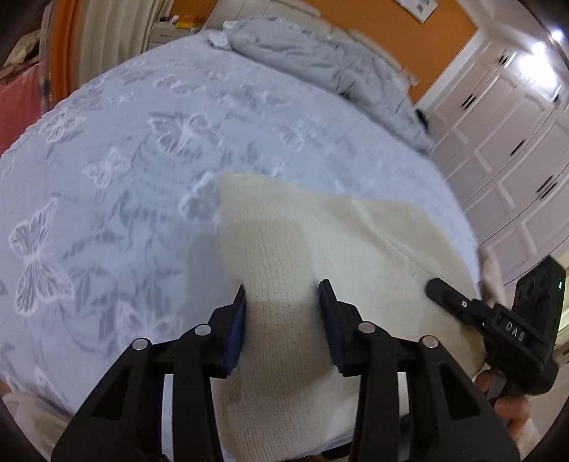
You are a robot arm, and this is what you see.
Q: Can you tell if the crumpled grey duvet at pixel column 319, row 59 is closer to the camera than the pale blue bedspread at pixel column 142, row 184? (Y/N)
A: N
Q: Work out which of the surface at column 178, row 137 and the surface at column 346, row 119 is closer to the camera.
A: The surface at column 178, row 137 is in front.
Q: So how far is the crumpled grey duvet at pixel column 319, row 59 from the surface at column 134, row 78 (millimetres)? No need to be exact.
A: Around 967 millimetres.
Q: Camera-to-surface at column 134, row 78 range (millimetres)? No need to be exact.
A: The camera is 329 millimetres from the surface at column 134, row 78.
Q: Of the surface at column 248, row 51 and the surface at column 184, row 218, which is a longer way from the camera?
A: That's the surface at column 248, row 51.
Q: What depth would a depth sensor at the camera report for the surface at column 304, row 141 (millimetres)? No need to be exact.
A: Roughly 455 millimetres from the viewpoint.
